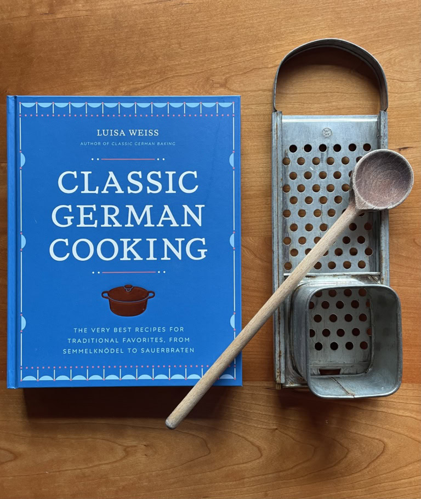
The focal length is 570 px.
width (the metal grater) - 0.10 metres.
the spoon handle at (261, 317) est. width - 0.01 metres.
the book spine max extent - 0.26 metres.
